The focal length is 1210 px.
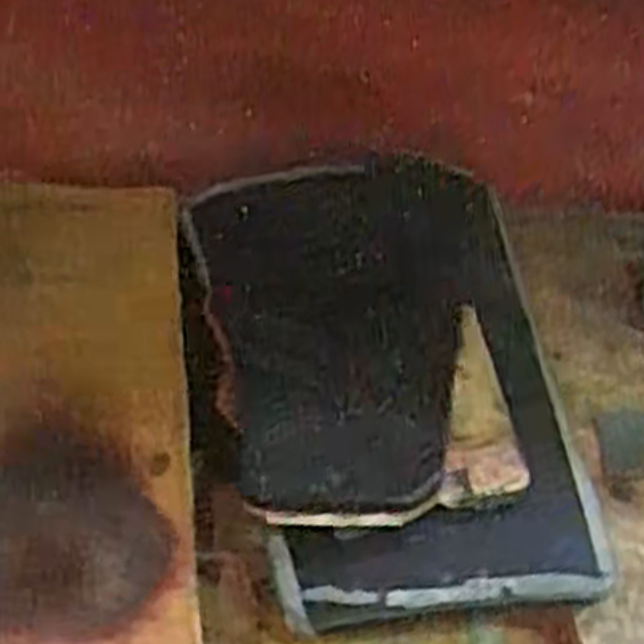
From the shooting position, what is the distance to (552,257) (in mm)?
946

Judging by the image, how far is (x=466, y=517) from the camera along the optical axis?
67.0 cm

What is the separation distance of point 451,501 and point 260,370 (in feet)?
0.627

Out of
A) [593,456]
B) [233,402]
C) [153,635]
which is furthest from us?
[233,402]

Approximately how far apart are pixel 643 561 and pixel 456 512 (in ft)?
0.353

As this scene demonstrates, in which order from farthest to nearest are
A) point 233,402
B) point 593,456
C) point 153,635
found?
point 233,402 > point 593,456 > point 153,635

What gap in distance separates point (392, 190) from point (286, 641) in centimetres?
27.9

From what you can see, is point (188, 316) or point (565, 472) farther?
point (188, 316)

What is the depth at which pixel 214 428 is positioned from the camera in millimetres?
856

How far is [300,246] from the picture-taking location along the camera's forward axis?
0.757 metres

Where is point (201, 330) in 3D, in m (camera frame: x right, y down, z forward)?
(-0.079, 0.006, 0.804)

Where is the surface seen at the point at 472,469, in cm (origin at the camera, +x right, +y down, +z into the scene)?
(8.6, 8.4, 69.1)

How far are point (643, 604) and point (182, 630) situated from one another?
245 millimetres

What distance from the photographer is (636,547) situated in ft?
2.220

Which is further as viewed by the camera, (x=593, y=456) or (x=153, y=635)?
(x=593, y=456)

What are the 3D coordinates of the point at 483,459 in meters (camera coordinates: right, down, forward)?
(0.094, 0.080, 0.698)

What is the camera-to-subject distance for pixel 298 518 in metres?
0.672

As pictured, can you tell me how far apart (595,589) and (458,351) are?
203mm

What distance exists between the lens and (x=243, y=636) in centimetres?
65.5

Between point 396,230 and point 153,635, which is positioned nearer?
point 153,635

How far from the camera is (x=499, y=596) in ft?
2.089

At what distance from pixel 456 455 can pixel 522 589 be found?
3.60 inches

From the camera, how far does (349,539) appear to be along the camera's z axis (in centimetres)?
65.8
